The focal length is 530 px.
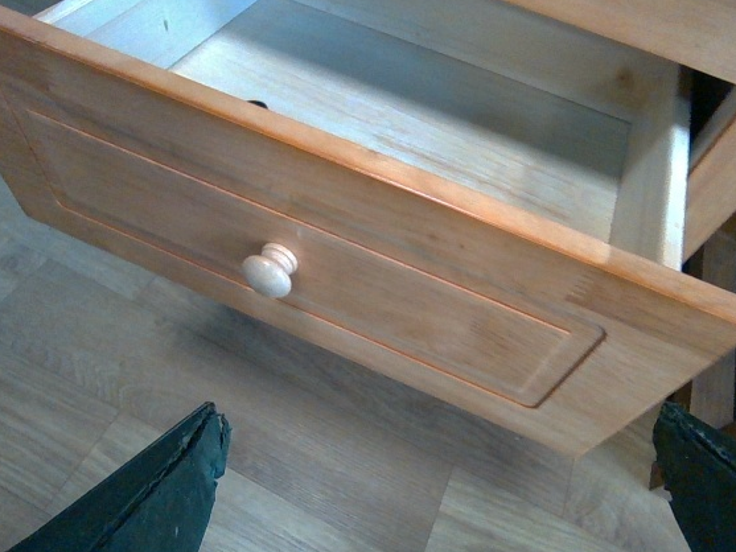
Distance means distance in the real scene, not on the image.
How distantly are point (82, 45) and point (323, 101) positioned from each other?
0.635ft

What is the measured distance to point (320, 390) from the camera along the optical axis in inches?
22.67

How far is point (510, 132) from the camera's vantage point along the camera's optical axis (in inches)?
15.62

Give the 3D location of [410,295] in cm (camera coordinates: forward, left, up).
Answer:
(23.8, -1.9, -0.9)

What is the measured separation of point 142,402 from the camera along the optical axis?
549mm

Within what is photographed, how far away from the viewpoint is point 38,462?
50.4 centimetres

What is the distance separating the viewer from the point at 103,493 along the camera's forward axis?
0.072 meters

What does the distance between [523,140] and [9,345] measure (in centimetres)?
56.3

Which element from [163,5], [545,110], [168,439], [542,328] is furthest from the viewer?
[545,110]

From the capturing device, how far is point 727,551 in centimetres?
7.7

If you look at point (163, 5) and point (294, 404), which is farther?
point (294, 404)

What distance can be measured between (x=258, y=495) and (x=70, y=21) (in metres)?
0.414

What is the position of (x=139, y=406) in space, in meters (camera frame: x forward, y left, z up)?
(0.546, 0.237, -0.136)

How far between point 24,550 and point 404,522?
19.42 inches

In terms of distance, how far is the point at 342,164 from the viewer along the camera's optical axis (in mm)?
200

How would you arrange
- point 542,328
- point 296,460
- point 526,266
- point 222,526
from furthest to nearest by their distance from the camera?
point 296,460 > point 222,526 > point 542,328 > point 526,266

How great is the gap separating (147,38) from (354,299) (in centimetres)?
24.0

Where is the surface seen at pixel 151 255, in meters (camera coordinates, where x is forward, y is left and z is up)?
(0.311, 0.126, 0.012)

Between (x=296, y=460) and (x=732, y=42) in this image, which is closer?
(x=732, y=42)

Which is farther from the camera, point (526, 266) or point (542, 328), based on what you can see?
point (542, 328)

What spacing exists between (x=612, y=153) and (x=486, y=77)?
11.9 cm

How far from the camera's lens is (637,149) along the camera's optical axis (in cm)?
36.3

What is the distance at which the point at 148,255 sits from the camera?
313 millimetres
